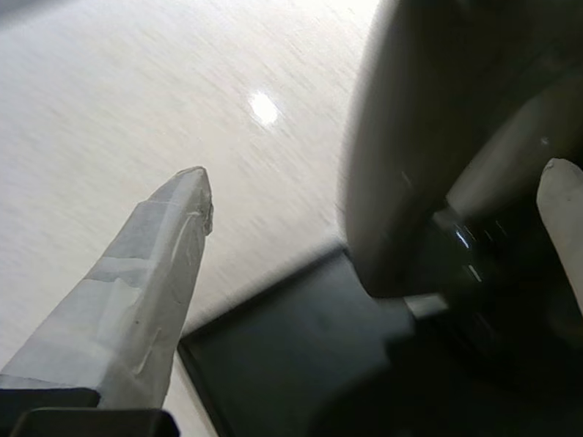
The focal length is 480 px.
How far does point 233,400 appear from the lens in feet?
0.851

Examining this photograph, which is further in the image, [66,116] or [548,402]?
[66,116]

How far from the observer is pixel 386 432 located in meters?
0.249

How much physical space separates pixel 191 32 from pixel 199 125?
0.091 m

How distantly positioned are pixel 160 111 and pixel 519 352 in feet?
0.934

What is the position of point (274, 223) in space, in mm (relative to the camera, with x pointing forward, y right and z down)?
(306, -11, 3)

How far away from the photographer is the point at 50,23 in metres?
0.396

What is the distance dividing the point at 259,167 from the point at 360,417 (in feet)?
0.552

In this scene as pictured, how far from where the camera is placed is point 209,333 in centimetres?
27.2

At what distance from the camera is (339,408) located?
25.5cm

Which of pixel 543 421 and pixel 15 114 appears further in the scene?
pixel 15 114

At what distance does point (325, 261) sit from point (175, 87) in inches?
6.97

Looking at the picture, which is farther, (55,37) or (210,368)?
(55,37)

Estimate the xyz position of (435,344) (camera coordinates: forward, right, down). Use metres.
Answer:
(0.264, 0.082, 0.071)

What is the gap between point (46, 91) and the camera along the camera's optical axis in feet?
1.197

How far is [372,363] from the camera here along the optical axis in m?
0.263

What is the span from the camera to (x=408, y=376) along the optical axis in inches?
10.21

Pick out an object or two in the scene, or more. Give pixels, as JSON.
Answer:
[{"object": "handle", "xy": [405, 156]}]
